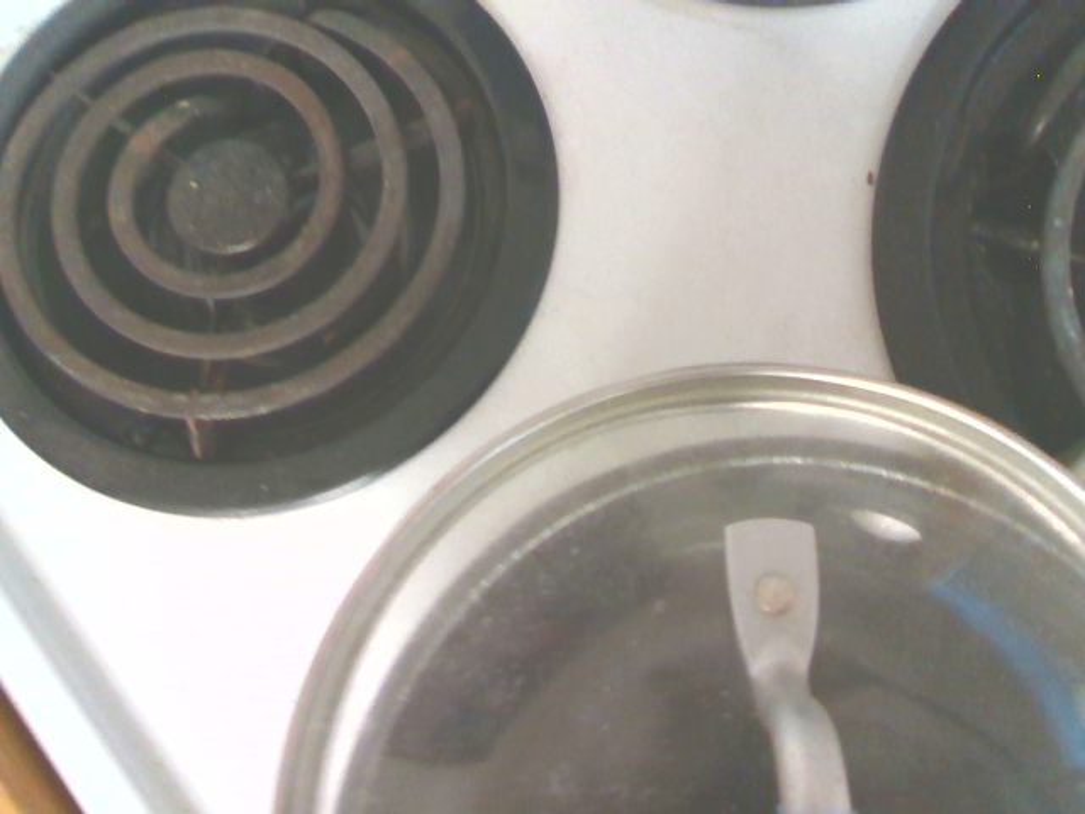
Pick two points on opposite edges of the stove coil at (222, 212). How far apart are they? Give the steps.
True span ~ 13.5 cm
Edges: (39, 353), (421, 62)
Span in the image = sqrt((421 - 39)**2 + (353 - 62)**2) = 480 px
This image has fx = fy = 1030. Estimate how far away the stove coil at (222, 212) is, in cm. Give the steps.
Depth = focal length * true span / span in the image = 1030 * 13.5 / 480 = 29.0 cm
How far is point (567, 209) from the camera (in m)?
0.297
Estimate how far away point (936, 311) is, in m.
0.276
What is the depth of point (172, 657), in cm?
28.0
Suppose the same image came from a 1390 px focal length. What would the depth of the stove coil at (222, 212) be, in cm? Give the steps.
Depth = focal length * true span / span in the image = 1390 * 13.5 / 480 = 39.1 cm
